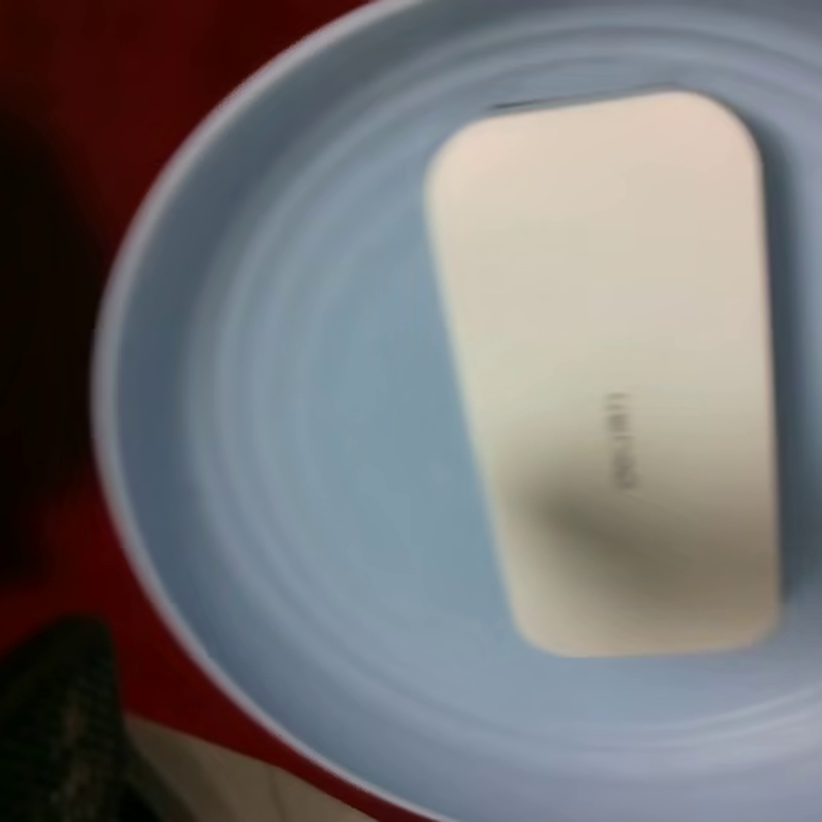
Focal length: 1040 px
1. Judging by the image, how wide do you think the bar is? In mm, please. Return JSON.
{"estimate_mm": 61}
2. Please report the distance between the lens and the bar. In mm, please. Return JSON.
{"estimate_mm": 207}
